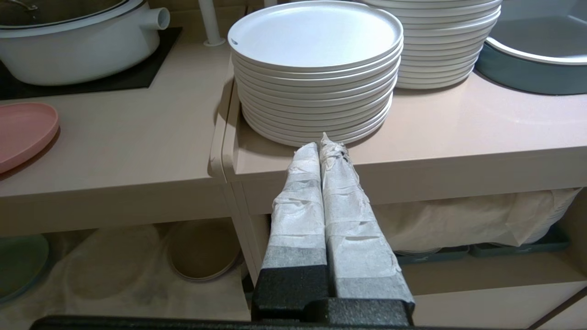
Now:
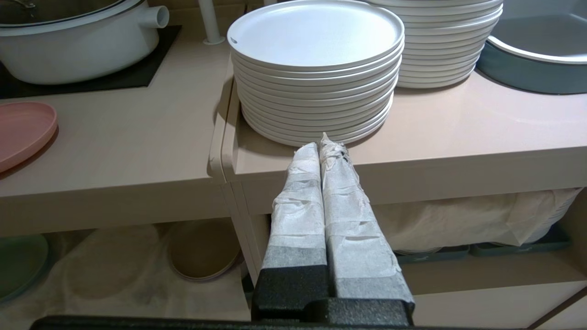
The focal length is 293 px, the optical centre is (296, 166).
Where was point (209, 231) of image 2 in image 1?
[209, 231]
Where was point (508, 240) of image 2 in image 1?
[507, 240]
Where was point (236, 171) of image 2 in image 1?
[237, 171]
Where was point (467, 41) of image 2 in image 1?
[466, 43]
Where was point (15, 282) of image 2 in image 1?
[16, 282]
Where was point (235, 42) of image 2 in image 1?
[235, 43]
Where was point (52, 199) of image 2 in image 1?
[54, 199]
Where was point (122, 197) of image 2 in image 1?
[123, 197]
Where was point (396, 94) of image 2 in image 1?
[395, 95]
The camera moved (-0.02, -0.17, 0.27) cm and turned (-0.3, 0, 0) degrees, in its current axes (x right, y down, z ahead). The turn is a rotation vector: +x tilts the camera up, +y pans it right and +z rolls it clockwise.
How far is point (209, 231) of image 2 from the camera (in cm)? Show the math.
In image 1: (209, 231)
Lens distortion: small
Corrected for the turn = (209, 231) rotated by (0.3, 0, 0) degrees = (209, 229)
Disparity in y = 229 - 231 = -2 px, too small to triangulate
Depth by eye ~ 74.5 cm
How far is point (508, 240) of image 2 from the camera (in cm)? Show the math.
In image 1: (507, 240)
Lens distortion: small
Corrected for the turn = (507, 240) rotated by (0.3, 0, 0) degrees = (507, 238)
Disparity in y = 238 - 240 = -2 px, too small to triangulate
Depth by eye ~ 66.0 cm
